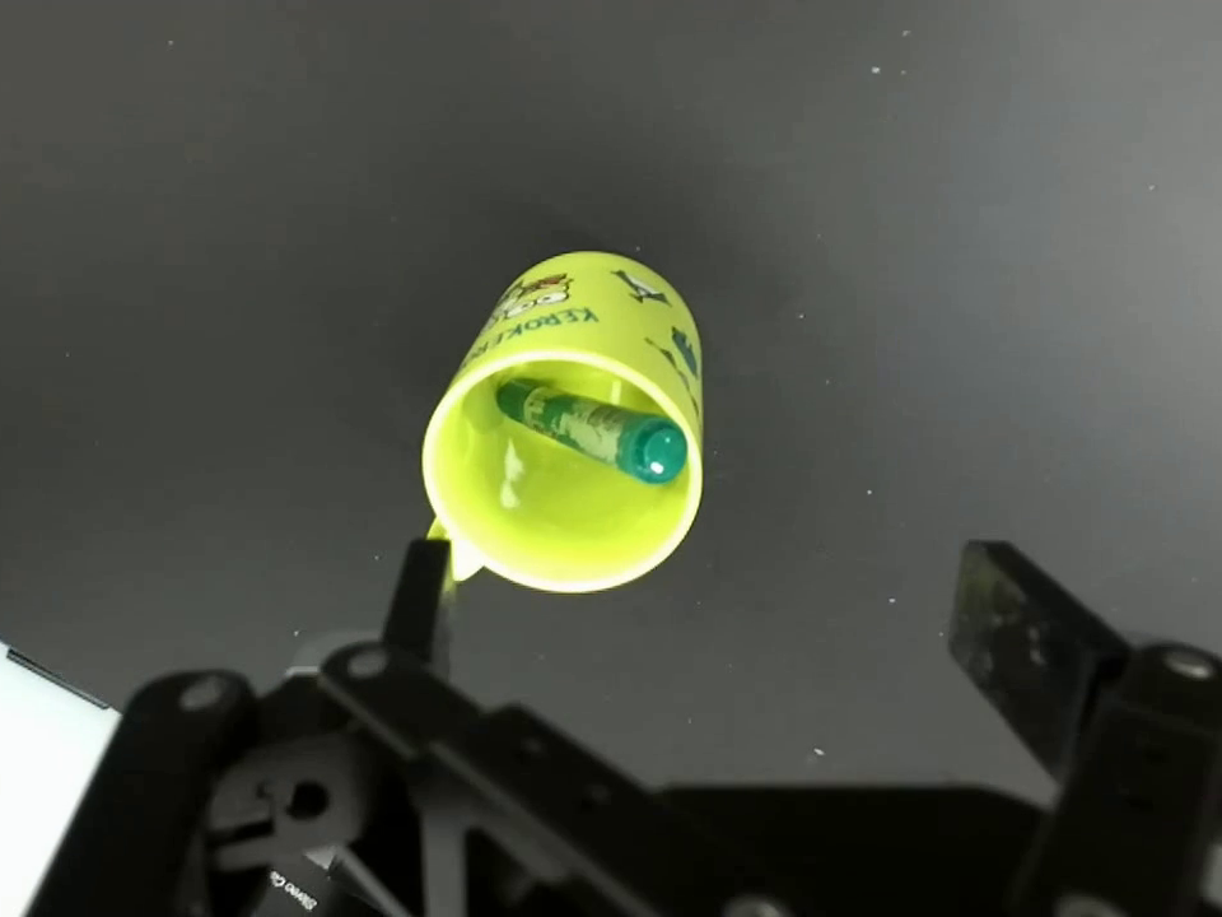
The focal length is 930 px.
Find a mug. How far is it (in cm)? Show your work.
Position in the image: (550, 522)
Edge pixels: (562, 255), (562, 592)
Size in pixels = 592 - 255 = 337 px
True size ≈ 12.2 cm
Distance = focal length · true size / size in pixels = 930 · 12.2 / 337 = 33.7 cm
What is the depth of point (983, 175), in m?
0.31
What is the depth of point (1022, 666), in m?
0.14
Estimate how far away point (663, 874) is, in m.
0.07
